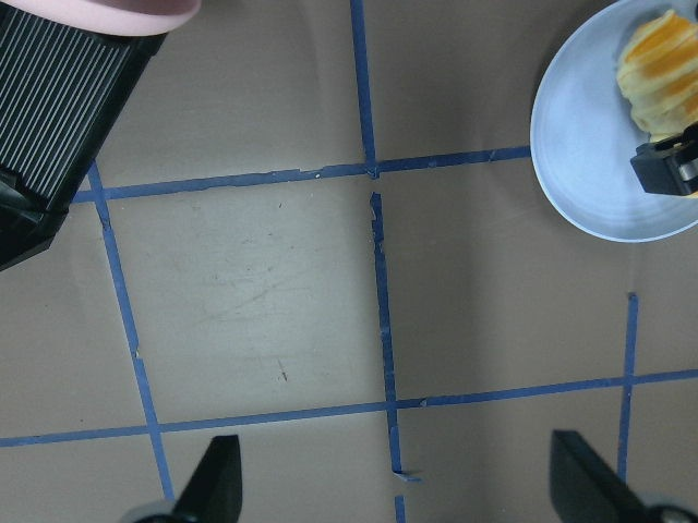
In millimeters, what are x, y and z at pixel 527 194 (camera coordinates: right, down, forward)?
(152, -59, 458)

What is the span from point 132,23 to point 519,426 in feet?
1.638

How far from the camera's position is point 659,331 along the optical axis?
0.509 meters

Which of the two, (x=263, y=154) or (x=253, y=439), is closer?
(x=263, y=154)

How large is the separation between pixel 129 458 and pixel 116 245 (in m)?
0.236

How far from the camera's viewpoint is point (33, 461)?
1.751ft

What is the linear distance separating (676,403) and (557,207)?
27.4cm

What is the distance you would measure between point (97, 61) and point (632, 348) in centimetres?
54.9

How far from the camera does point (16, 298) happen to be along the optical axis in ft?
1.552

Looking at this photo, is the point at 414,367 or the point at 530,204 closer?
the point at 530,204

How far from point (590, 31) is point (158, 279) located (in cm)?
42.8

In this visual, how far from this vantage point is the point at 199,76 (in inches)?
16.32

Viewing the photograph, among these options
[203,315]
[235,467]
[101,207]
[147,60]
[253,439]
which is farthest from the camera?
[253,439]

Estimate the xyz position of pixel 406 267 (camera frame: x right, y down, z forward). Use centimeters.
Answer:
(4.5, 0.7, 47.7)

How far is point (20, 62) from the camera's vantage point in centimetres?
39.5

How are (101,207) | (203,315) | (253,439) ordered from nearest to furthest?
(101,207) → (203,315) → (253,439)

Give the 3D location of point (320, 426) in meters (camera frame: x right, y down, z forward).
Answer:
(-0.040, 0.173, 0.531)

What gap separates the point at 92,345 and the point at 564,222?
462 millimetres

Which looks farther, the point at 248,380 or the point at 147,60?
the point at 248,380

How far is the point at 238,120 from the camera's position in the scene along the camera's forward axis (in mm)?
427

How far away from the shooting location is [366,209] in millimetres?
457

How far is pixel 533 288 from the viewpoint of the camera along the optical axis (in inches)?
19.24

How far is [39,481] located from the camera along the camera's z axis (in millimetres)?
542
